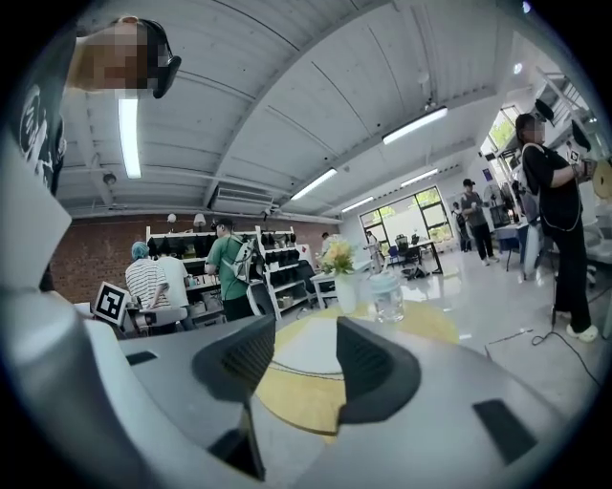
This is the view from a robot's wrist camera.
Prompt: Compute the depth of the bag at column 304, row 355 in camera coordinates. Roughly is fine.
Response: The depth is 32 cm.

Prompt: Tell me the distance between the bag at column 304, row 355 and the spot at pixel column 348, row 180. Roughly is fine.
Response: About 420 cm, straight-line.

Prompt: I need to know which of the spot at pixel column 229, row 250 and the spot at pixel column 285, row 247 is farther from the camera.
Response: The spot at pixel column 285, row 247 is farther.

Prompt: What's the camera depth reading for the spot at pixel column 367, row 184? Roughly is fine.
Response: It's 421 cm away.

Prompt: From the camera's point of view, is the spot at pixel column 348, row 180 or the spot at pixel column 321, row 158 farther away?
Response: The spot at pixel column 348, row 180.

